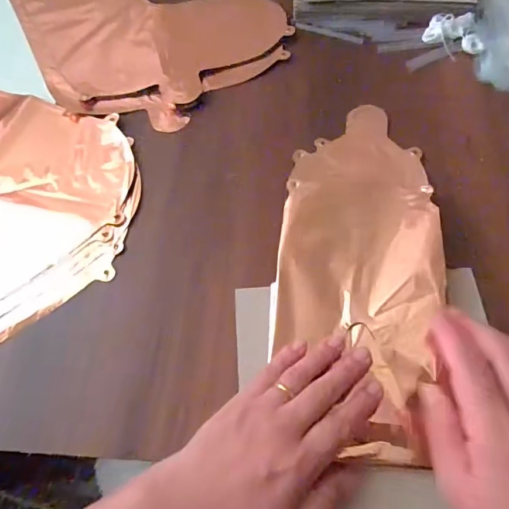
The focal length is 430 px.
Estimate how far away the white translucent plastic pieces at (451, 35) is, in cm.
45.7
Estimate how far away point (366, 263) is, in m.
0.34
